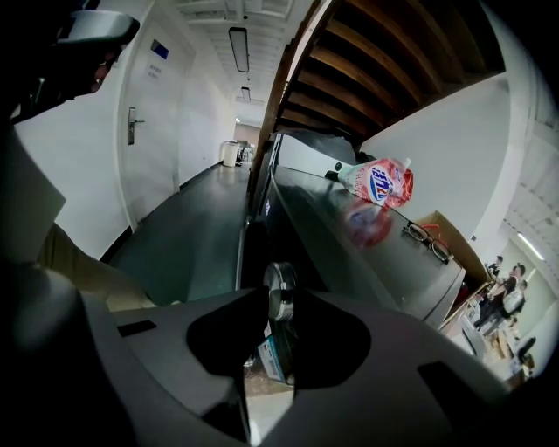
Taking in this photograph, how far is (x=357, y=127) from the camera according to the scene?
1360mm

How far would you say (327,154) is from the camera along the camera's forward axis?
66.5 cm

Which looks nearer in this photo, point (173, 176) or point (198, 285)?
point (198, 285)

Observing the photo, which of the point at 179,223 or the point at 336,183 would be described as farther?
the point at 179,223

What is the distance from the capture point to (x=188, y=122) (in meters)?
1.543

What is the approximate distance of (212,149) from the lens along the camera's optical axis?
3140mm

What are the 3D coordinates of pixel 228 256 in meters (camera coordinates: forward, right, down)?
(1.126, -0.471, 0.294)

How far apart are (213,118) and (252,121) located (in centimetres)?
244.2

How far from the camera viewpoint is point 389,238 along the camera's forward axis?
0.175 m

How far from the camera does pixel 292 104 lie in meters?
1.201

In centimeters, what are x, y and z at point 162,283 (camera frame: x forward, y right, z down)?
(70.3, -83.4, 42.3)

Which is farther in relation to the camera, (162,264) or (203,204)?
(203,204)

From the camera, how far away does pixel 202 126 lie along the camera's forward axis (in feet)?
6.813

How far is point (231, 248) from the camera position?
121.3cm

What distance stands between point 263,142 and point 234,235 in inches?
48.93

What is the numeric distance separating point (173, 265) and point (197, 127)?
251.3 centimetres

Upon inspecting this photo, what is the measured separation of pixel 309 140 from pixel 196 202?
5.754 feet

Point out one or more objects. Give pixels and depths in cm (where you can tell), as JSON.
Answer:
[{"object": "washing machine", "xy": [349, 237]}, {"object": "small round silver dial", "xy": [279, 284], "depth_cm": 11.7}]
